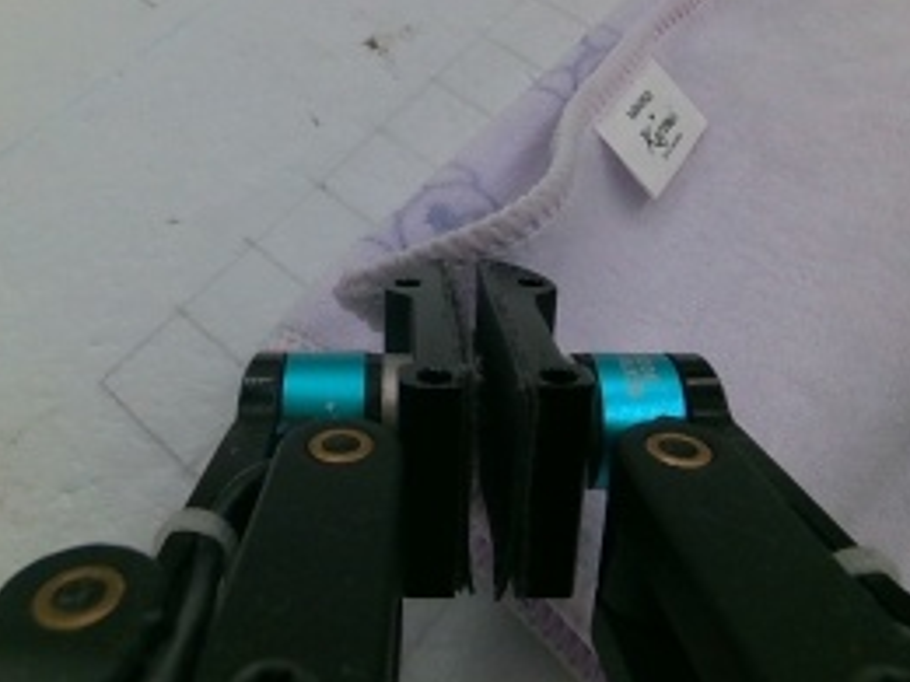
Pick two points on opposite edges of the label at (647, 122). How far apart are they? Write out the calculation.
Actual size ~ 1.8 cm
Opposite edges: (625, 100), (684, 159)
Size in the image = sqrt((684 - 625)**2 + (159 - 100)**2) = 83 px
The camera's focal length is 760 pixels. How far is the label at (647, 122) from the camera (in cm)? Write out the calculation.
Distance from the camera = focal length * actual size / size in the image = 760 * 1.8 / 83 = 16.5 cm
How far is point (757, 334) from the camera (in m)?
0.14
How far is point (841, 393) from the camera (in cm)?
13.9
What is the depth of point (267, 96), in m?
0.17
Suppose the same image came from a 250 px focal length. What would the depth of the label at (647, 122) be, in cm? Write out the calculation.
Distance from the camera = focal length * actual size / size in the image = 250 * 1.8 / 83 = 5.4 cm
